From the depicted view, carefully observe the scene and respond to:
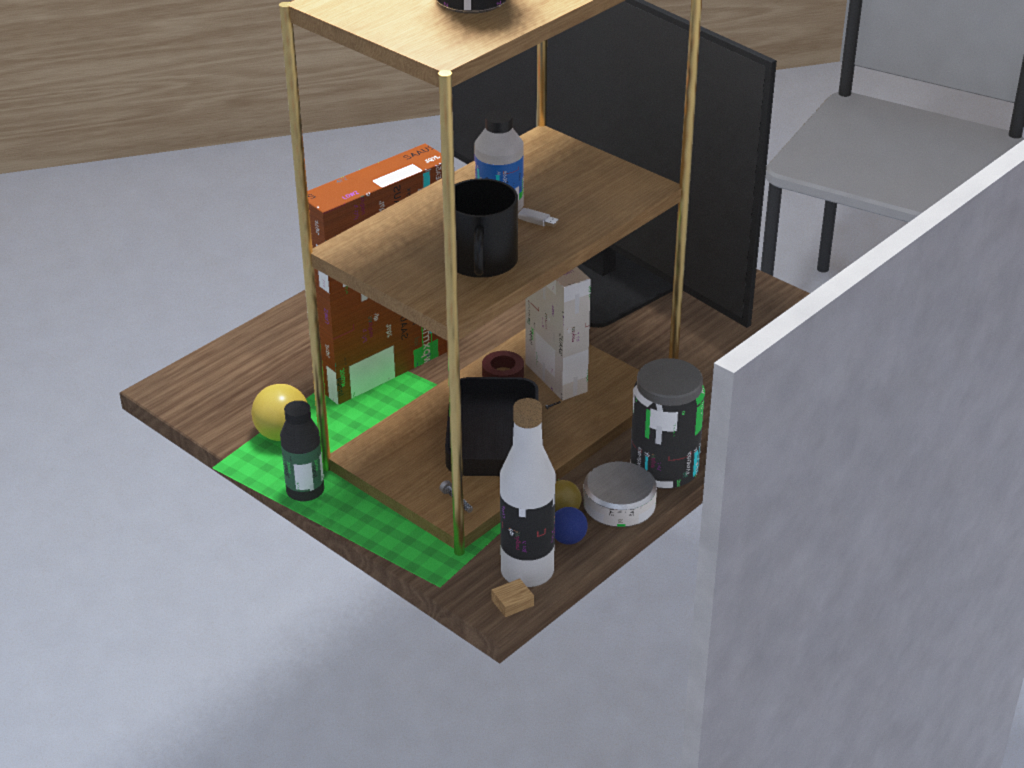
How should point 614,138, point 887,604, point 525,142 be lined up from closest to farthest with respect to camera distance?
point 887,604, point 525,142, point 614,138

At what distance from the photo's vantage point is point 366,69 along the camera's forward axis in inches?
179.35

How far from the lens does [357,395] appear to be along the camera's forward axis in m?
2.211

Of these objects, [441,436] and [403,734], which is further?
[403,734]

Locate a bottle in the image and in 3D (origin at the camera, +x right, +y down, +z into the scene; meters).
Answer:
(527,501), at (0.017, 0.126, 1.857)

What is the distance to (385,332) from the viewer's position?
219.1 cm

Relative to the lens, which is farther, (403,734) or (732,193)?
(403,734)

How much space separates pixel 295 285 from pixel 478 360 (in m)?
1.866

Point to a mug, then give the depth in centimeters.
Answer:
(486, 227), 183.1 centimeters

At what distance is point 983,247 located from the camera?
1686 mm

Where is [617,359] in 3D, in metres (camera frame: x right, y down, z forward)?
(0.136, -0.032, 2.243)

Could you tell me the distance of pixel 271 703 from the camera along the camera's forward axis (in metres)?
3.007

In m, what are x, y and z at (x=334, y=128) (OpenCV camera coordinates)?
(-0.474, -0.682, 4.633)

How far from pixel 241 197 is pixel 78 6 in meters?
0.604

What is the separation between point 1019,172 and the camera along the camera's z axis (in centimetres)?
167.6

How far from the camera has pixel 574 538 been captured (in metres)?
1.967

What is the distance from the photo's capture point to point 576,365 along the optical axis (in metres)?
2.152

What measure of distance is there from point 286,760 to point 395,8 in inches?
61.84

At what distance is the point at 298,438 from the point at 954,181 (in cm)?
194.9
